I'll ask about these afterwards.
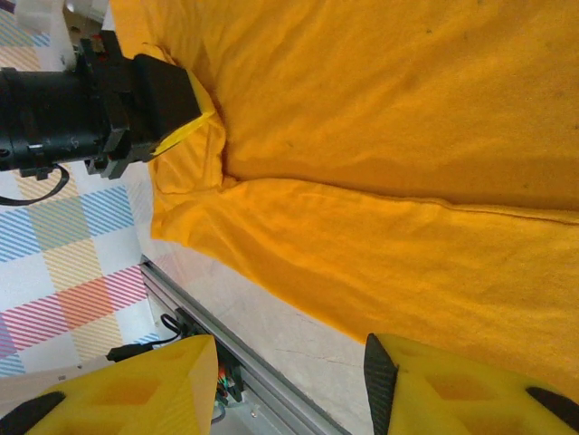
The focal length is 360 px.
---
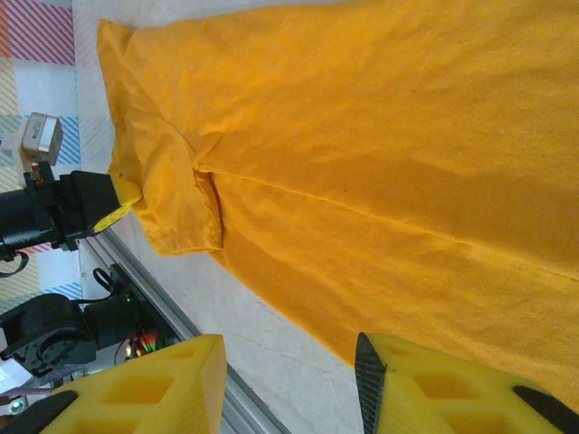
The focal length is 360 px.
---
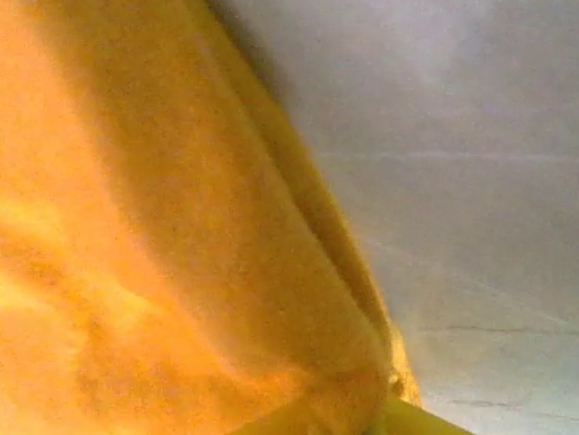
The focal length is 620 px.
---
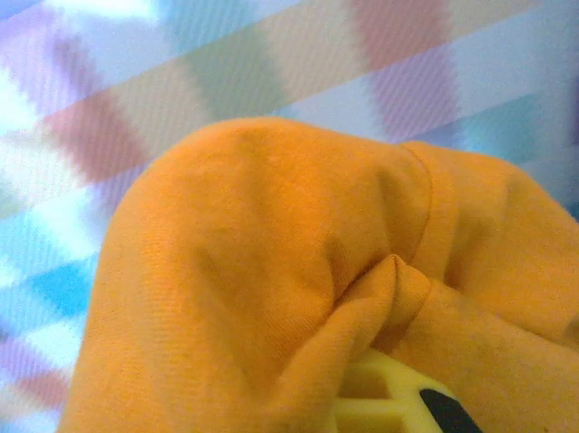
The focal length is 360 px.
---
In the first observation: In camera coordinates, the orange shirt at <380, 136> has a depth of 18.8 cm.
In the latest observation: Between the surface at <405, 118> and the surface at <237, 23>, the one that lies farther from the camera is the surface at <405, 118>.
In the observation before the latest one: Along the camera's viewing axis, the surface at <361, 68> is 6.5 cm out.
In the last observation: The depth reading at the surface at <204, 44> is 35.8 cm.
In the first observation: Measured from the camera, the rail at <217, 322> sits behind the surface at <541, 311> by 33.9 cm.
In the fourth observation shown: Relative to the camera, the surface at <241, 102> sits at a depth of 38.9 cm.
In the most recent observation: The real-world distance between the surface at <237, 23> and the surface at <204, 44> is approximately 4.0 cm.
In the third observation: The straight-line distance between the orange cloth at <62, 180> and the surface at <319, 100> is 4.2 cm.
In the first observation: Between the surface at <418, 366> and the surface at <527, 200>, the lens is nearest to the surface at <418, 366>.
